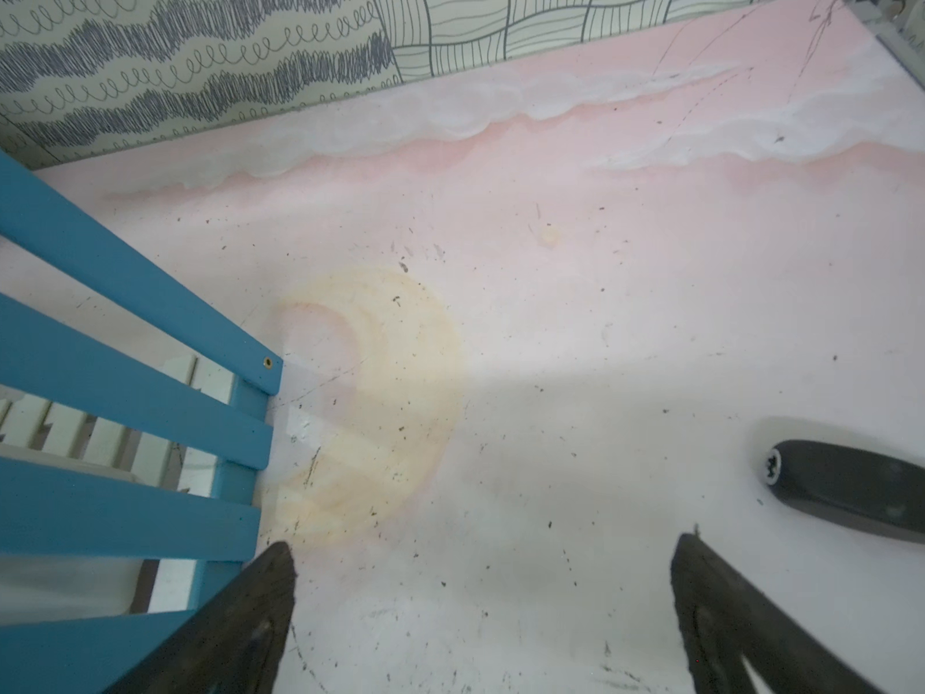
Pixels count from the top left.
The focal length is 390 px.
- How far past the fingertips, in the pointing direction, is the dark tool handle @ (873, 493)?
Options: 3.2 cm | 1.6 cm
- 3.2 cm
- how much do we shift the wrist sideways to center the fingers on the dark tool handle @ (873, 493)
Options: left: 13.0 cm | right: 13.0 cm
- right: 13.0 cm
